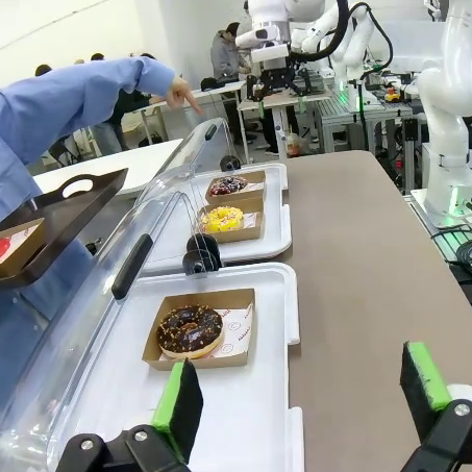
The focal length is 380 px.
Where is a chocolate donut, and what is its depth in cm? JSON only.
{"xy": [190, 331], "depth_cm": 49.2}
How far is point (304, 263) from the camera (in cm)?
64.3
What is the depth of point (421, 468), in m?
0.070
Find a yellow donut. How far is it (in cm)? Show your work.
Position in the image: (222, 218)
Opposite edges: (201, 222), (243, 216)
Span in the image = √((243 − 201)² + (222 − 216)²) = 42 px
Real span ≈ 8.7 cm
Depth = focal length × real span ÷ span in the image = 380 × 8.7 ÷ 42 = 78.7 cm
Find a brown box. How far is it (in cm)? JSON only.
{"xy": [237, 298], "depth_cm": 55.1}
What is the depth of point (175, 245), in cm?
74.5
